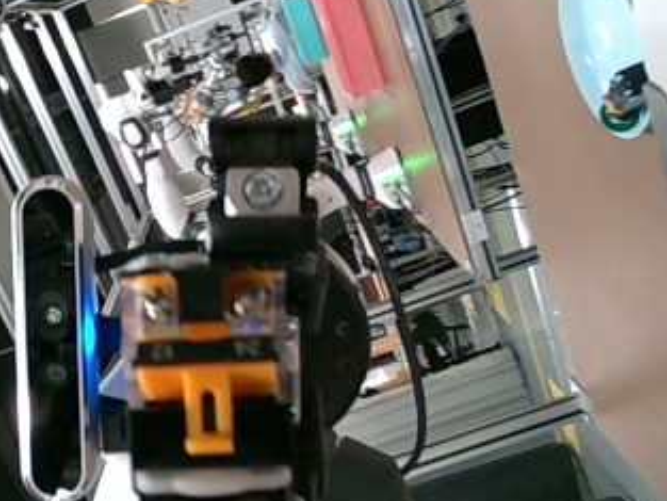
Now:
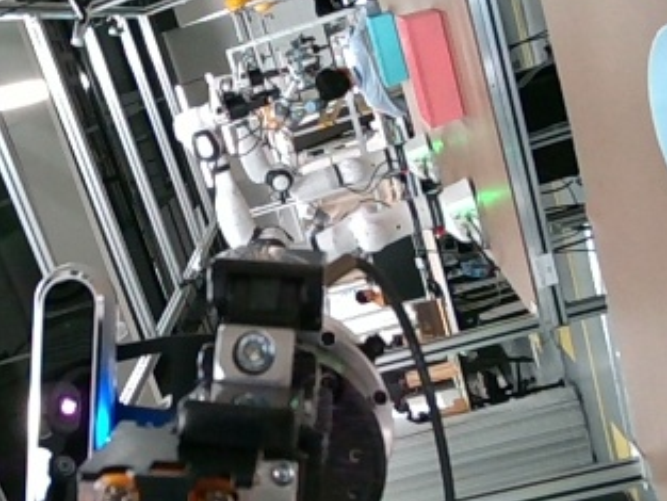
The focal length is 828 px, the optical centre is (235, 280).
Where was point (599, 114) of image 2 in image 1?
[516, 63]
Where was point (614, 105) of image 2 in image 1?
[529, 50]
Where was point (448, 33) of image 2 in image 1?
[364, 4]
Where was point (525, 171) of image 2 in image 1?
[449, 135]
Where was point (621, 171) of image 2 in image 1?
[540, 114]
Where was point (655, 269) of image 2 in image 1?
[579, 205]
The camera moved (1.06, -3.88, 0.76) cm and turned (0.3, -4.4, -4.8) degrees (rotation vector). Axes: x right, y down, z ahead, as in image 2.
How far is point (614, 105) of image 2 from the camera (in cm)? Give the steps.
In image 1: (529, 50)
Lens distortion: small
Without the rotation = (529, 50) rotated by (-0.3, 4.4, 4.8) degrees = (621, 76)
Parallax in y = 76 − 105 = -29 px
Pixels from centre = 76 − 280 = -204 px
Depth = (focal length × move down − pixels from centre × move ahead) ÷ parallax = (828 × (-3.88) − (-204) × 0.76) ÷ (-29) = (-3212.64 − (-155.04)) ÷ (-29) = -3057.6 ÷ (-29) = 105.4 cm
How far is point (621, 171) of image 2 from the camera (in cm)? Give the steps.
In image 1: (540, 114)
Lens distortion: small
Without the rotation = (540, 114) rotated by (-0.3, 4.4, 4.8) degrees = (627, 143)
Parallax in y = 143 − 171 = -28 px
Pixels from centre = 143 − 280 = -137 px
Depth = (focal length × move down − pixels from centre × move ahead) ÷ parallax = (828 × (-3.88) − (-137) × 0.76) ÷ (-28) = (-3212.64 − (-104.12)) ÷ (-28) = -3108.52 ÷ (-28) = 111.0 cm
